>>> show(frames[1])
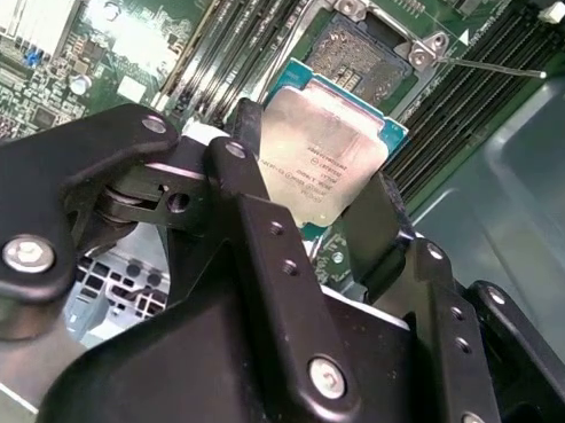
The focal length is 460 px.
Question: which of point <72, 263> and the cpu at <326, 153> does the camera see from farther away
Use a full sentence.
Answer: Of point <72, 263> and the cpu at <326, 153>, the one sitting further away is the cpu at <326, 153>.

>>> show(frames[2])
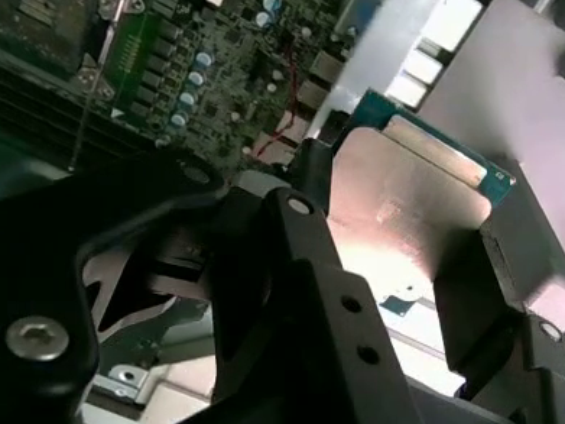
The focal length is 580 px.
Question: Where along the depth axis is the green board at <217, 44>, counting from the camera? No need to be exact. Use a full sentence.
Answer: The distance between the camera and the green board at <217, 44> comes out to 33 cm.

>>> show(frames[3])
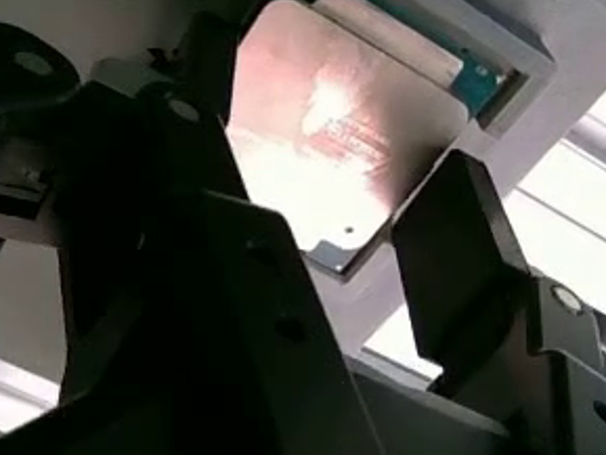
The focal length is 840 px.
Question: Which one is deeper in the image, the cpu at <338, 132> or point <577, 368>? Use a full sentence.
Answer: Given point <577, 368> and the cpu at <338, 132>, the farther one from the lens is the cpu at <338, 132>.

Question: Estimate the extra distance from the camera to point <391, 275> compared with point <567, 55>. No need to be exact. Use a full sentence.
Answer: The range offset of point <391, 275> beyond point <567, 55> is 3 cm.

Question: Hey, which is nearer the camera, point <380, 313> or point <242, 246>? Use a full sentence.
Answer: Out of point <380, 313> and point <242, 246>, closest to the camera is point <242, 246>.

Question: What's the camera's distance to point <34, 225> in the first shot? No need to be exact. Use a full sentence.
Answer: The depth of point <34, 225> in the first shot is 6 cm.

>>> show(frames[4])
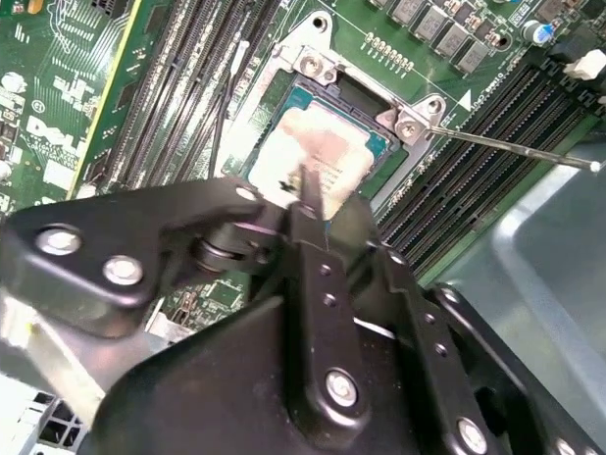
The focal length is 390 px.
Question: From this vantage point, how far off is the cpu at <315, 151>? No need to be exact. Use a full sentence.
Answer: Looking through the camera, the cpu at <315, 151> is about 16 cm away.

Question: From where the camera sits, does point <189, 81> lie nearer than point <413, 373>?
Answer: No

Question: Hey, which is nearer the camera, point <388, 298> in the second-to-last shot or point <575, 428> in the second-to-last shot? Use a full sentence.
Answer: When point <388, 298> in the second-to-last shot and point <575, 428> in the second-to-last shot are compared by distance to the camera, the closer is point <575, 428> in the second-to-last shot.

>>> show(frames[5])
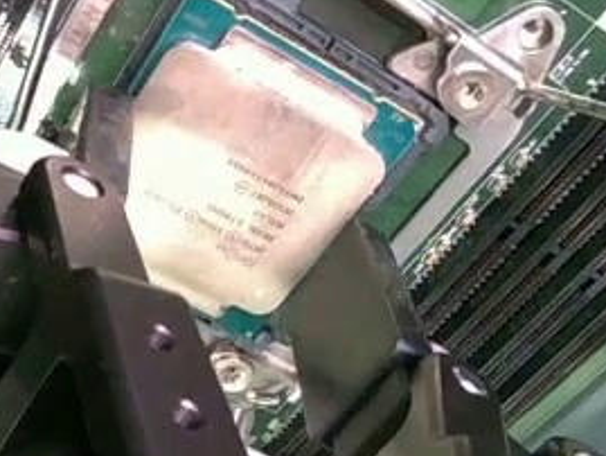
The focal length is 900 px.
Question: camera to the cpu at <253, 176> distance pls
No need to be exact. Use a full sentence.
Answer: In this image, the depth of the cpu at <253, 176> is roughly 15 cm.

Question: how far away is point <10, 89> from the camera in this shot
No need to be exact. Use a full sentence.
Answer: In camera coordinates, point <10, 89> has a depth of 15 cm.

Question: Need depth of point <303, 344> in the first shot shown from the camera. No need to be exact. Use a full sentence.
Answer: The camera sees point <303, 344> in the first shot shown at a depth of 7 cm.

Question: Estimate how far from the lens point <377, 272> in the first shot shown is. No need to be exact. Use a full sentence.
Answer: Judging by eye, point <377, 272> in the first shot shown is 13 cm from the camera.

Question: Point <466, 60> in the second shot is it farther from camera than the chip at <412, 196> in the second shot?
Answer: Yes

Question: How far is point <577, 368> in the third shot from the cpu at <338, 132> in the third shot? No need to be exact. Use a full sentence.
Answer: The distance from point <577, 368> in the third shot to the cpu at <338, 132> in the third shot is 6 cm.

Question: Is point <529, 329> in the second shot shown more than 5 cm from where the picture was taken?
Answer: Yes

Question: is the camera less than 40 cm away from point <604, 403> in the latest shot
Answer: Yes

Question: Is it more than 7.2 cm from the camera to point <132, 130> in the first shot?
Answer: Yes

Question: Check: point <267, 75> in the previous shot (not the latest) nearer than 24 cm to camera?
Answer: Yes

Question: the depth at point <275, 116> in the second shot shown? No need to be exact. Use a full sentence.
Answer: In camera coordinates, point <275, 116> in the second shot shown has a depth of 35 cm.

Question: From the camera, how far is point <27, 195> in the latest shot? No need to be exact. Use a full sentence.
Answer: The photo places point <27, 195> in the latest shot at a depth of 11 cm.

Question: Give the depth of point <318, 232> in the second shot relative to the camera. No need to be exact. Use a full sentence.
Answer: The camera sees point <318, 232> in the second shot at a depth of 11 cm.

